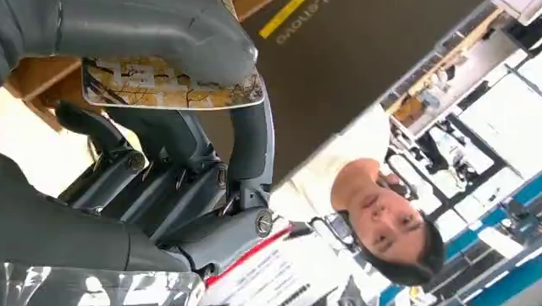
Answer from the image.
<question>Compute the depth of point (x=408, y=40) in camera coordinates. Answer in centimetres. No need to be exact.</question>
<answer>30 centimetres or so.</answer>
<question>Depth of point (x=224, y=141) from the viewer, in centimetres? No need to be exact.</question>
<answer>Depth: 35 centimetres.</answer>
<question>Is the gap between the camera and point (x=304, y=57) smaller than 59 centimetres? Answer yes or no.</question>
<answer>yes</answer>
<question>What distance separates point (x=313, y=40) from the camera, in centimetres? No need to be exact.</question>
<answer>About 35 centimetres from the camera.</answer>
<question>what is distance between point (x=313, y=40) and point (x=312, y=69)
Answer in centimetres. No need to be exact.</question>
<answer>I get 3 centimetres.</answer>
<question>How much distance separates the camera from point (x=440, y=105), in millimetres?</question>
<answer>The camera is 2860 millimetres from point (x=440, y=105).</answer>
